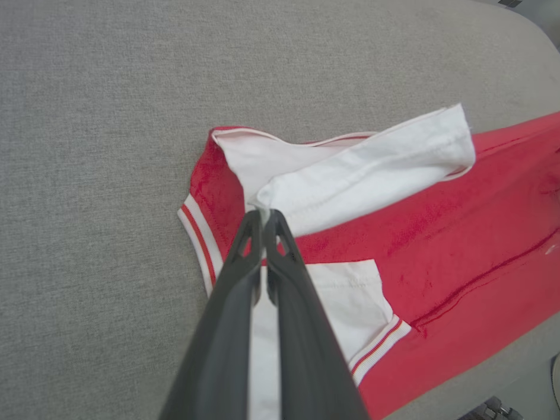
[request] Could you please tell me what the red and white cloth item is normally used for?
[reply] It looks like a piece of clothing, which is normally worn on the body.
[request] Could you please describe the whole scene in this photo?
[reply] A red and white garment lies crumpled on a grey, fabric-like surface. Dark gripper fingers reach in from the bottom of the view, with their tips at a white part of the cloth. Parts of some other equipment can be seen at the right-hand edges.
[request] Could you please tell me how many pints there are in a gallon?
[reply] Eight pints
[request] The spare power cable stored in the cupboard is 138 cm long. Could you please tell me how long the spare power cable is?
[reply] The spare power cable is 138 cm long.
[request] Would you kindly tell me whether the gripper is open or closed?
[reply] Closed, or very nearly so
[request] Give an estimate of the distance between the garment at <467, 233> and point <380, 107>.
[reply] 146 millimetres
